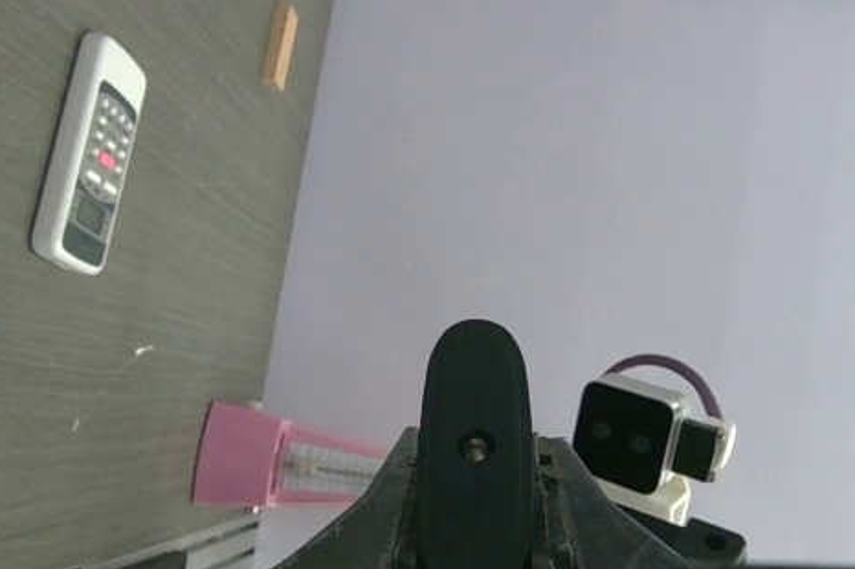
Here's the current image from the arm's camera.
The depth of the wooden block at x=285, y=19 is 29 inches.
Based on the photo, the length of the white remote at x=90, y=156 is estimated at 5 inches.
distance from the white remote at x=90, y=156 to the wooden block at x=285, y=19 is roughly 13 inches
The camera is separated from the white remote at x=90, y=156 by 18 inches.
